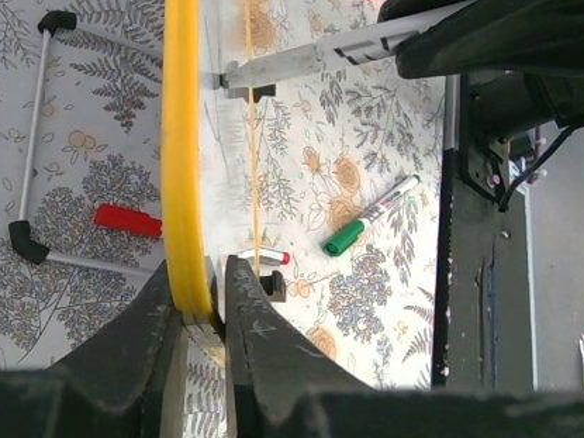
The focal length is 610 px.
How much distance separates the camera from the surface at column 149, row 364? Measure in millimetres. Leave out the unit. 81
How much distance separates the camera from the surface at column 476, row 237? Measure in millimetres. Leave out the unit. 596
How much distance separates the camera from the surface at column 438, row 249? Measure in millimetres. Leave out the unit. 560
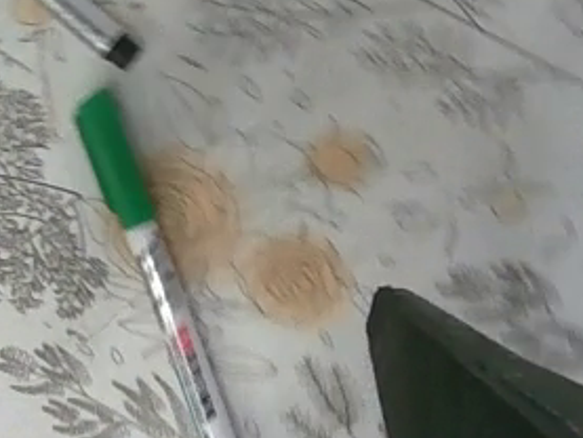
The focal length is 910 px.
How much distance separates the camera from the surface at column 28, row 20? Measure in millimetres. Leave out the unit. 271
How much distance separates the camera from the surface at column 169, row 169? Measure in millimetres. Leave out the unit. 275
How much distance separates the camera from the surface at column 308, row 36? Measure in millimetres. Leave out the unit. 267
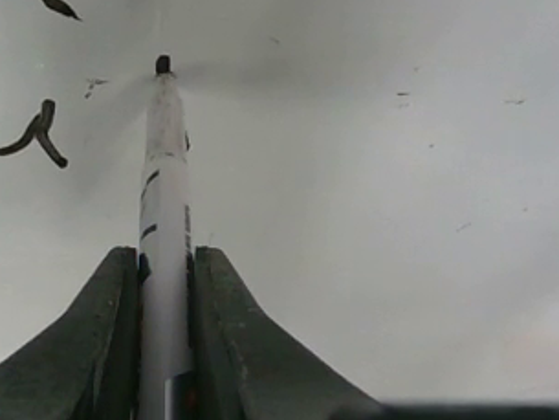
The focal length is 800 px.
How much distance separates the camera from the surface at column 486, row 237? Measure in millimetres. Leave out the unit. 232
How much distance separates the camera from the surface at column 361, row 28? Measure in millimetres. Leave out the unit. 169
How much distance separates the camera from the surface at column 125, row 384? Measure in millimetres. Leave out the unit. 95
